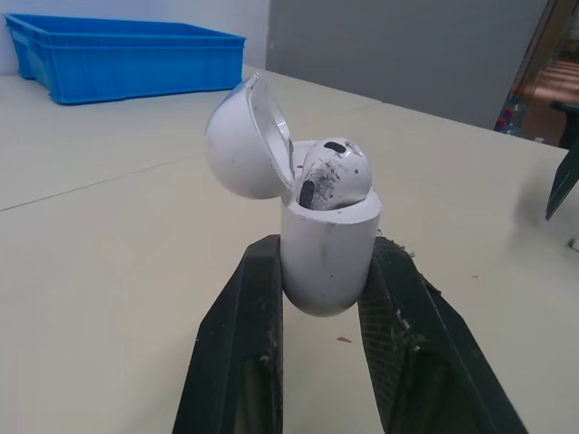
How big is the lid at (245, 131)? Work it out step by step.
Physical span ≈ 2.2 cm
Edge pixels: (236, 87), (260, 198)
Span in pixels = sqrt((260 - 236)^2 + (198 - 87)^2) = 114 px
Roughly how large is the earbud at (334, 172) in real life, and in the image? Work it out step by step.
Physical span ≈ 1.4 cm
Edge pixels: (334, 137), (334, 208)
Span in pixels = 208 - 137 = 71 px
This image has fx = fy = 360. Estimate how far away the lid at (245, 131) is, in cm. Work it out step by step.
Distance from the camera = focal length * physical span / span in pixels = 360 * 2.2 / 114 = 6.9 cm
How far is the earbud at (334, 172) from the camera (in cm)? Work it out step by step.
Distance from the camera = focal length * physical span / span in pixels = 360 * 1.4 / 71 = 7.1 cm
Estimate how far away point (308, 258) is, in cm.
7.0
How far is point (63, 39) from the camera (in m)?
0.401
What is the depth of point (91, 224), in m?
0.232
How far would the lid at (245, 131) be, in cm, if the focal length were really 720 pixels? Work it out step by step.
Distance from the camera = focal length * physical span / span in pixels = 720 * 2.2 / 114 = 13.9 cm
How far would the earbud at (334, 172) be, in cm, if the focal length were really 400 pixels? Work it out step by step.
Distance from the camera = focal length * physical span / span in pixels = 400 * 1.4 / 71 = 7.9 cm
